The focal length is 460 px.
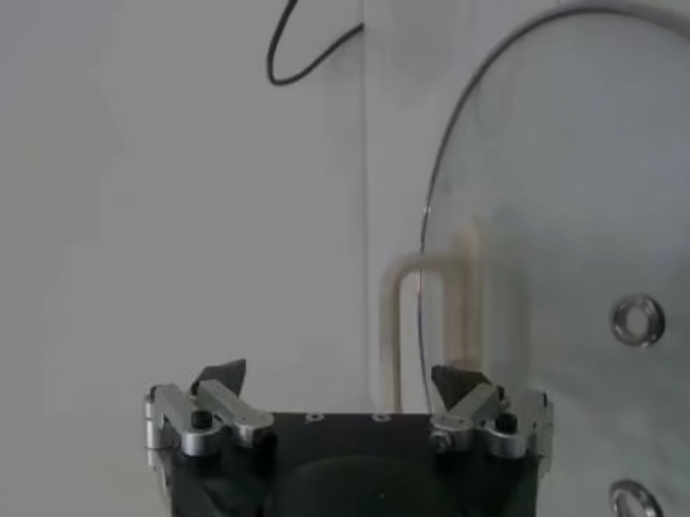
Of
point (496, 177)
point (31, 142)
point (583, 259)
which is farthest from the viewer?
point (31, 142)

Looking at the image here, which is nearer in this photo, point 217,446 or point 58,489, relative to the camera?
point 217,446

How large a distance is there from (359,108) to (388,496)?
525 millimetres

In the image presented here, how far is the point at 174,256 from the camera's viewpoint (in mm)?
559

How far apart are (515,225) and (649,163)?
79 mm

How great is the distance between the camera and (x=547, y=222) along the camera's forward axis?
0.199 m

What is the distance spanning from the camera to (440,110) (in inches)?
13.00

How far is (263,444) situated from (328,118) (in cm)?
49.3

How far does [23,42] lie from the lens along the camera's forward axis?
507mm

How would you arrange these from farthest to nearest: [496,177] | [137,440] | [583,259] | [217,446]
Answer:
[137,440]
[496,177]
[583,259]
[217,446]

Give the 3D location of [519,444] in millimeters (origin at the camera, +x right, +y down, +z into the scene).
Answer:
(54, 58, 147)

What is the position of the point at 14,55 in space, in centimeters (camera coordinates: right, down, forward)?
(-38.2, -23.4, 50.6)

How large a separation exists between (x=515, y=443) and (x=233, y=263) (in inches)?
18.66

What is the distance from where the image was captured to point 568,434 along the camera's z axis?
18.9 cm

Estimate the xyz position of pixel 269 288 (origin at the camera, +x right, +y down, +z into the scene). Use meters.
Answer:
(-0.098, 0.039, 0.587)

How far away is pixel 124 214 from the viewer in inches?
21.35

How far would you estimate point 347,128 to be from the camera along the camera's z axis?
0.585 meters

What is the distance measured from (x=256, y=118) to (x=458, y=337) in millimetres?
437

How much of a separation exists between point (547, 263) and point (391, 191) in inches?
11.08

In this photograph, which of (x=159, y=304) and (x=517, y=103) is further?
(x=159, y=304)

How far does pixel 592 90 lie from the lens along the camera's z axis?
0.169 m

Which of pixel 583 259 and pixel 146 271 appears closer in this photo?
pixel 583 259

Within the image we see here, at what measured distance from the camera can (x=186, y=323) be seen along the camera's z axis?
0.569m
